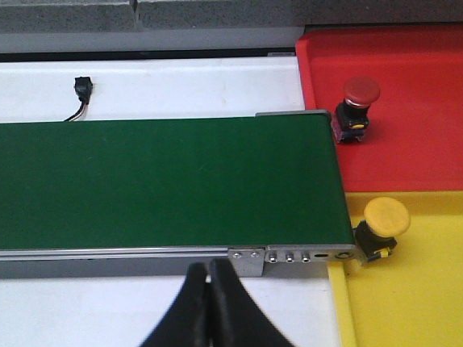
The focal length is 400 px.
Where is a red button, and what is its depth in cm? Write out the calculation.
Location: (362, 90)
Edge pixels: (344, 90), (379, 90)
Size in pixels = 379 − 344 = 35 px
Physical size ≈ 3.6 cm
Distance from the camera = focal length × physical size ÷ size in pixels = 400 × 3.6 ÷ 35 = 41.1 cm
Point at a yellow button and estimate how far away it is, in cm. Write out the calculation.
Location: (387, 217)
Edge pixels: (367, 223), (407, 209)
Size in pixels = √((407 − 367)² + (223 − 209)²) = 42 px
Physical size ≈ 3.6 cm
Distance from the camera = focal length × physical size ÷ size in pixels = 400 × 3.6 ÷ 42 = 34.3 cm
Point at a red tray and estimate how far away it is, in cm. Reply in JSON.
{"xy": [412, 149], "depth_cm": 47.1}
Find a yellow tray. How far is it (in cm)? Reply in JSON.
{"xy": [401, 303], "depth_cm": 37.6}
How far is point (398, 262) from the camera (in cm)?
39.8
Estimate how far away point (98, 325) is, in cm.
38.3
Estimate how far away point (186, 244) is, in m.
0.349
